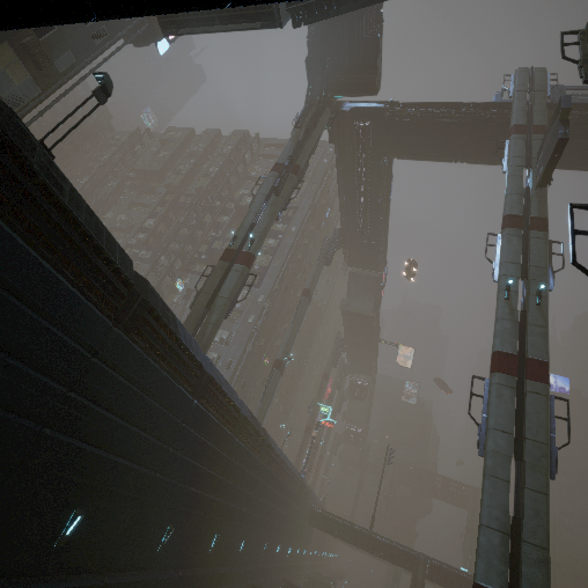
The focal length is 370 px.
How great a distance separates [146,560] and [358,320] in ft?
156

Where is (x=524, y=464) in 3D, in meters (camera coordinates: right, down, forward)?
(8.91, 6.59, 15.28)

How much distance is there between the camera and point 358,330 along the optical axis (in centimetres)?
6155

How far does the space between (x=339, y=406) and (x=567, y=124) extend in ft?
225

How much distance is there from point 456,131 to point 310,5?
21.8 meters

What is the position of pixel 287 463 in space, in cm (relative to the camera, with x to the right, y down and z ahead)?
(-65, 1483, 3329)

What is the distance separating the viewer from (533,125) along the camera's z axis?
2612cm

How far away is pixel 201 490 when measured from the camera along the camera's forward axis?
1735 cm

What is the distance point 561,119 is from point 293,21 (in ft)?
49.8

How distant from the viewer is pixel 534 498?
14.6 m

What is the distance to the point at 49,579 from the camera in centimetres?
988

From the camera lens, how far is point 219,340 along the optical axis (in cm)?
4324

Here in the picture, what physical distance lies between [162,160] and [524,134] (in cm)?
5630

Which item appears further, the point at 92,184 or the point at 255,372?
the point at 92,184

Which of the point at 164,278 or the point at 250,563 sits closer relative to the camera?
the point at 250,563

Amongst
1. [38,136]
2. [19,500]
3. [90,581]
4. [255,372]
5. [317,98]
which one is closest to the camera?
[19,500]

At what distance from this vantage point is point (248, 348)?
42016 mm

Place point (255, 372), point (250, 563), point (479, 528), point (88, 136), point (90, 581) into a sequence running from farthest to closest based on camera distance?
point (88, 136) → point (255, 372) → point (250, 563) → point (479, 528) → point (90, 581)

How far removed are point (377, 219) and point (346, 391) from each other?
156 feet

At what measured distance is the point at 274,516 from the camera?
30309 mm

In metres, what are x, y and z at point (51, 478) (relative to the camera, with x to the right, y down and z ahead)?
(-6.09, 4.61, 9.14)

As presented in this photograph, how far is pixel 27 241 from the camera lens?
24.5 feet

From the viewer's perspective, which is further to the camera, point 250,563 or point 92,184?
point 92,184
